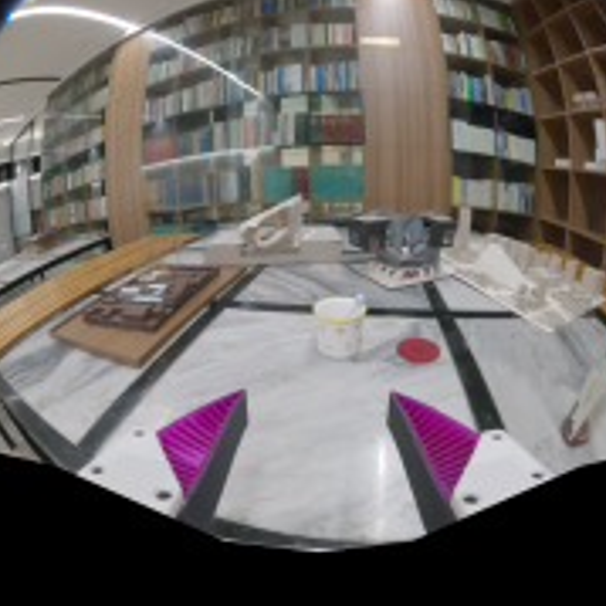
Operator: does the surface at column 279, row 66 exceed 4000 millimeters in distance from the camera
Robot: Nope
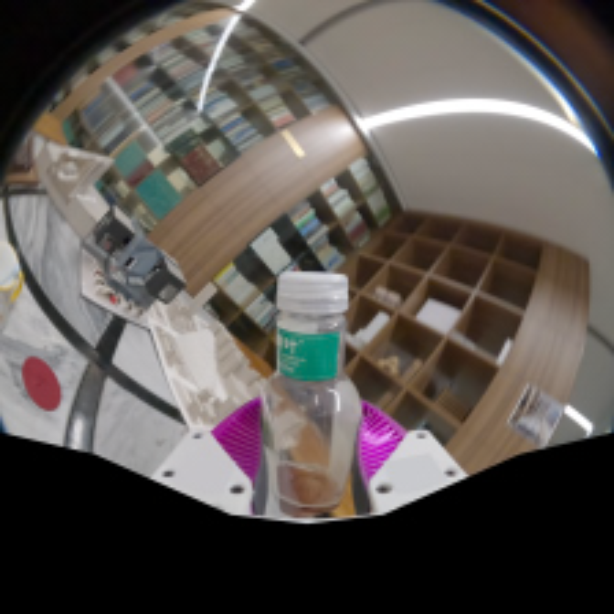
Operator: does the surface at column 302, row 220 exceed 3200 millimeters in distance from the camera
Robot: Nope
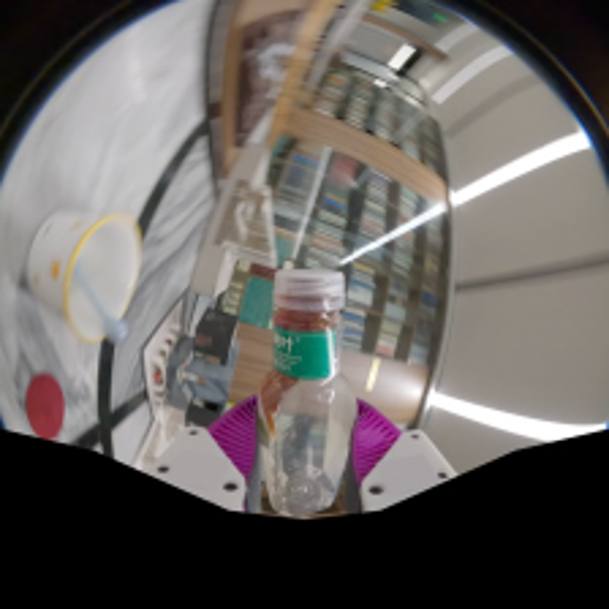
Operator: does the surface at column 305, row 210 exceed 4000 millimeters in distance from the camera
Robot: Nope
